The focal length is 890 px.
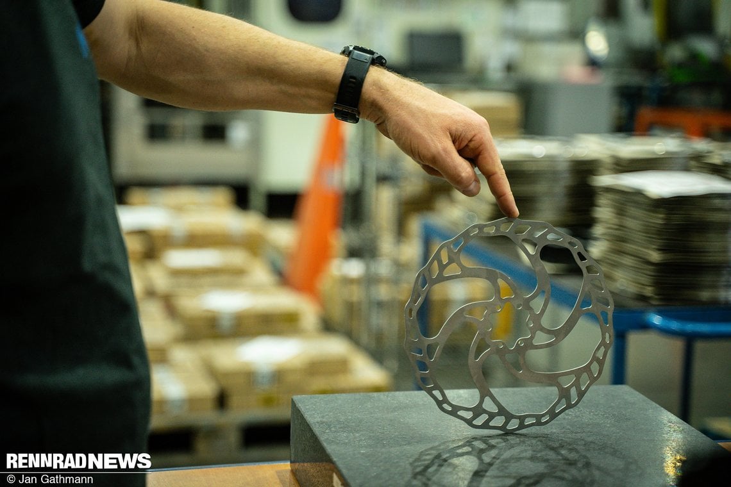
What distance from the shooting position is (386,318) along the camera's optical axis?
14.5 ft

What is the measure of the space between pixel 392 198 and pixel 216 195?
1203 mm

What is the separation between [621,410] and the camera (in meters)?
1.24

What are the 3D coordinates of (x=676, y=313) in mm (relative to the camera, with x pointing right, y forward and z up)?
(698, 2008, -156)

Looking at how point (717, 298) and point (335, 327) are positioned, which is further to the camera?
point (335, 327)

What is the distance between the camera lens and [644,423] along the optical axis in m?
1.18

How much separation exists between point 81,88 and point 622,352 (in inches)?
56.4

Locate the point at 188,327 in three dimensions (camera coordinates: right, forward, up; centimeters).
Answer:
(-67, 340, -32)

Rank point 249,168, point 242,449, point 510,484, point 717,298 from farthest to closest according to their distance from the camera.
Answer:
1. point 249,168
2. point 242,449
3. point 717,298
4. point 510,484

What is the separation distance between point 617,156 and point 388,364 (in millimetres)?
1995

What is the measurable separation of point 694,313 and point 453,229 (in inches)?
44.0

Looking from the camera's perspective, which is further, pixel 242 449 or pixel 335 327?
pixel 335 327

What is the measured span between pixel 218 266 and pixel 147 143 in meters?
3.73

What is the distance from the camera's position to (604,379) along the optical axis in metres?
3.09

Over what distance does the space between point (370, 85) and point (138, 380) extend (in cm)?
62

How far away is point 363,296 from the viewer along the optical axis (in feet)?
14.9

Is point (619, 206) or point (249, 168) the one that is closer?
point (619, 206)

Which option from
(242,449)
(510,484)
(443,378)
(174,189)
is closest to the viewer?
(510,484)

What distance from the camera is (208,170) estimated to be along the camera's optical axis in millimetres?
7582

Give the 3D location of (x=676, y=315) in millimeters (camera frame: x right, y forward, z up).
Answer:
(698, 2006, -162)

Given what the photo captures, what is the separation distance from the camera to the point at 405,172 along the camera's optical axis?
4.03 m

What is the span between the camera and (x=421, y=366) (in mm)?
1297

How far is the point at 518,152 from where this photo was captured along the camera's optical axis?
9.02ft
